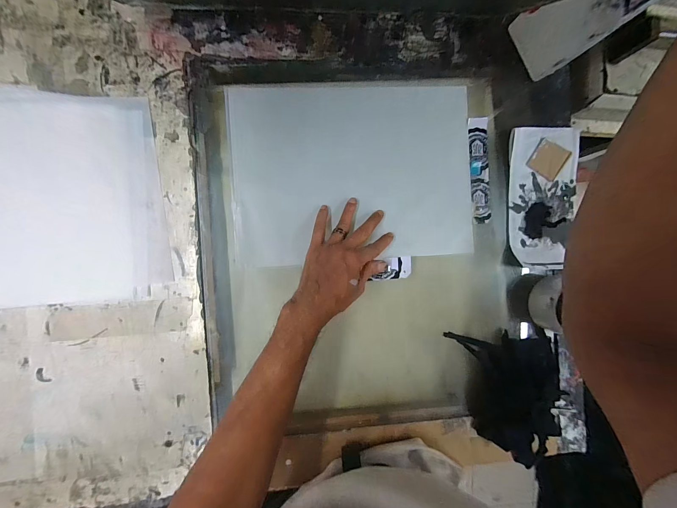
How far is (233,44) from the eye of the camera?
1.311ft

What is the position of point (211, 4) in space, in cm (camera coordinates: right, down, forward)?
(-16.6, -32.6, 38.2)

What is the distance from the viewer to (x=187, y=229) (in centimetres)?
40.5

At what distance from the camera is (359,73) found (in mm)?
422

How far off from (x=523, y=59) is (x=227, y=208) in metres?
0.48

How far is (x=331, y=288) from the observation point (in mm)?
348

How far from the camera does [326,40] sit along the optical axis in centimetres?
41.2

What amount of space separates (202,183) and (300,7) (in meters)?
0.28

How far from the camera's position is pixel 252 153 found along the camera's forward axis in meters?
0.40

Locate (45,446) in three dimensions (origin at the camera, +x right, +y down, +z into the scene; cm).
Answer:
(-38.8, 25.5, 38.7)

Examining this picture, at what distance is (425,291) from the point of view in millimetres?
488

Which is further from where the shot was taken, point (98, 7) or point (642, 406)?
point (98, 7)

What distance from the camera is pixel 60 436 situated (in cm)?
38.9

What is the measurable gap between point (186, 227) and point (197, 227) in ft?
0.05

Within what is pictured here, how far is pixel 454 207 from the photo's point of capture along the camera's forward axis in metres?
0.44

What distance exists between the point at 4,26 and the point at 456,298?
72.2cm

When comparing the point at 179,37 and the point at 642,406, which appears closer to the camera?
the point at 642,406

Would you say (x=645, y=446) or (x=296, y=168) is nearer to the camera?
(x=645, y=446)

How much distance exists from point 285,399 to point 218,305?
174 mm

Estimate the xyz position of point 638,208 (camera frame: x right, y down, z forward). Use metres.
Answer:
(0.136, -0.021, 0.132)
